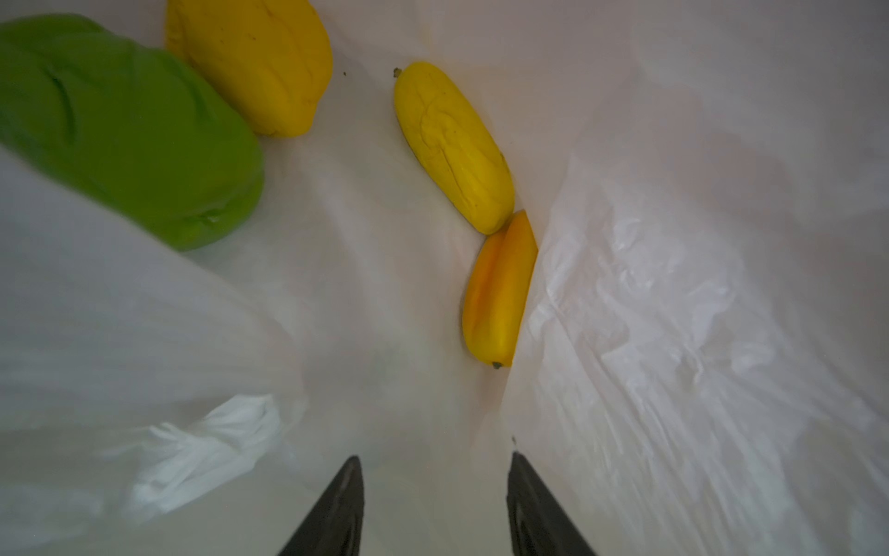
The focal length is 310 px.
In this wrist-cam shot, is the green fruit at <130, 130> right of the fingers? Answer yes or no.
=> no
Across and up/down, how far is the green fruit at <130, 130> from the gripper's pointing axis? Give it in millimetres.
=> Go 100 millimetres left and 87 millimetres up.
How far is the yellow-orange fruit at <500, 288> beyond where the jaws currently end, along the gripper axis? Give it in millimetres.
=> About 124 millimetres.
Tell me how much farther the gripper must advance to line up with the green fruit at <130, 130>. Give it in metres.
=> Approximately 0.055 metres.
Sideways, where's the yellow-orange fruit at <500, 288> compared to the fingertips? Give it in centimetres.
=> Best guess: 4.6 centimetres right.
